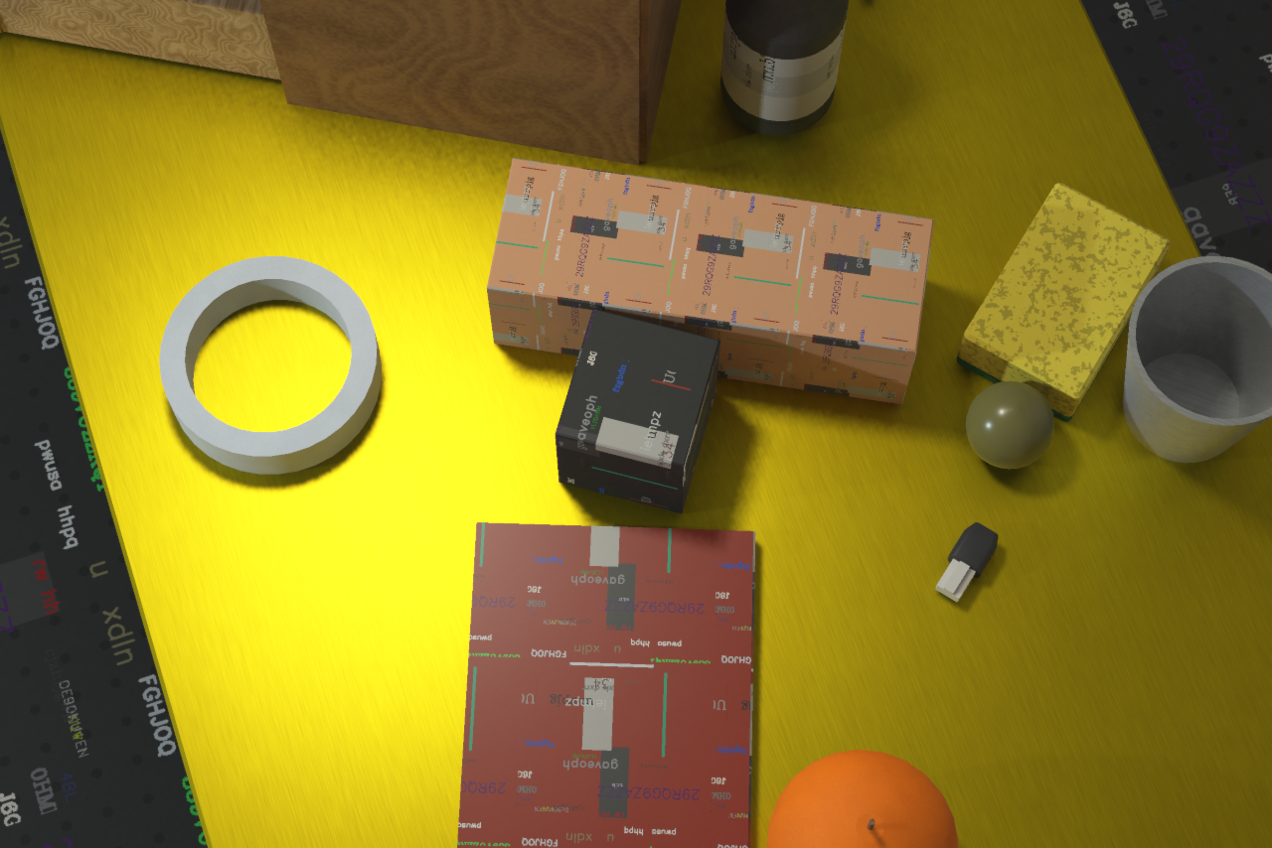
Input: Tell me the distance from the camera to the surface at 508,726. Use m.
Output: 1.095 m
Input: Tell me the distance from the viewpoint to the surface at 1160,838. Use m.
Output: 1.089 m
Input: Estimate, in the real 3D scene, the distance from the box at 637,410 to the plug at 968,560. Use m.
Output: 0.165 m
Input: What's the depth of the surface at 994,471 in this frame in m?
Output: 1.150 m
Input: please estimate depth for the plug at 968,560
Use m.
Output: 1.122 m
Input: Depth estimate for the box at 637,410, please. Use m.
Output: 1.092 m
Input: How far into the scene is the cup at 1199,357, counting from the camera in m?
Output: 1.166 m
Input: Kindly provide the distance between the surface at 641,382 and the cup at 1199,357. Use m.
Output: 0.269 m
